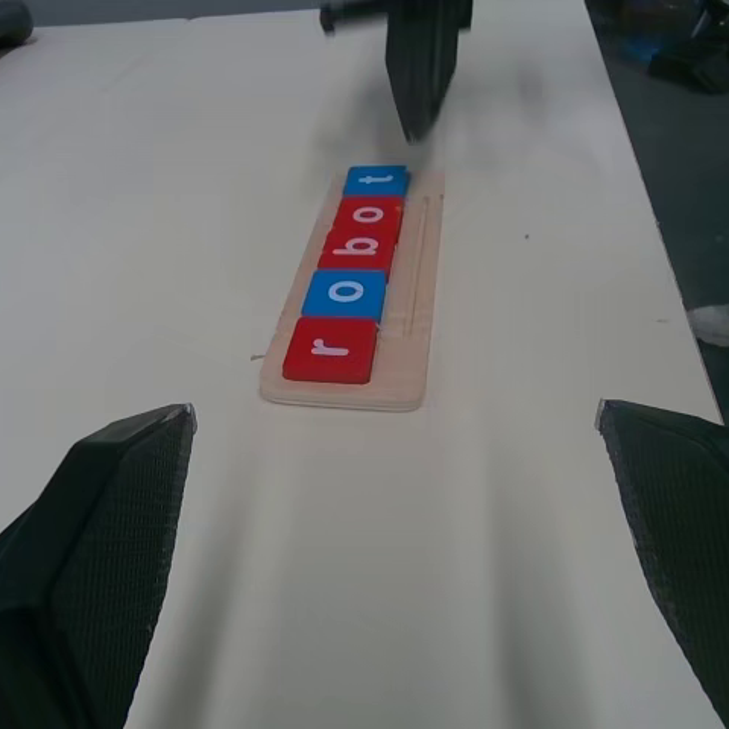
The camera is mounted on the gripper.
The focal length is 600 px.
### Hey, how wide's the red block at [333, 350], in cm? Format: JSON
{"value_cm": 3.1}

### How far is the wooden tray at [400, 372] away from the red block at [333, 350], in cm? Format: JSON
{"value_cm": 2.6}

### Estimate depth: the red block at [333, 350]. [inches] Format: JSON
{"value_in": 8.6}

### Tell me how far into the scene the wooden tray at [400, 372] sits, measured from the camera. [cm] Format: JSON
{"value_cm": 21.4}

